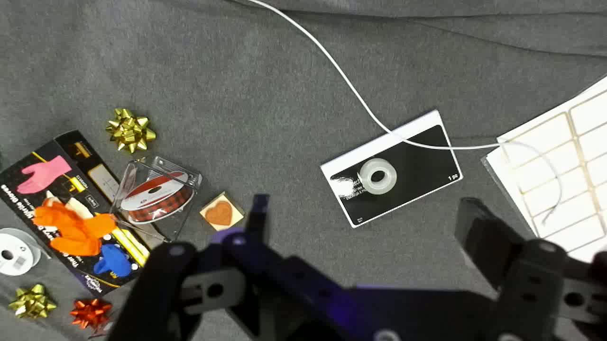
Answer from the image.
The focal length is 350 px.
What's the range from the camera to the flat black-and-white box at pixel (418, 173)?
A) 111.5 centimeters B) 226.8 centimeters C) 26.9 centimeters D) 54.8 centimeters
D) 54.8 centimeters
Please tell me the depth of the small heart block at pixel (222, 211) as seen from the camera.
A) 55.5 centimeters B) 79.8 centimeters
A) 55.5 centimeters
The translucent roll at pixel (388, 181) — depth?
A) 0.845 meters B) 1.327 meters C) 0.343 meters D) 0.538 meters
D) 0.538 meters
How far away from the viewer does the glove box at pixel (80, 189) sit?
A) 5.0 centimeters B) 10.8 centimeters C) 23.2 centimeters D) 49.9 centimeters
D) 49.9 centimeters
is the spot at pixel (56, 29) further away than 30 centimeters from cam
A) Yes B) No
A) Yes
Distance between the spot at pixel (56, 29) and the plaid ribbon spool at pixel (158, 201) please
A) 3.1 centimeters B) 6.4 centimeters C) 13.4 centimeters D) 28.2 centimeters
D) 28.2 centimeters
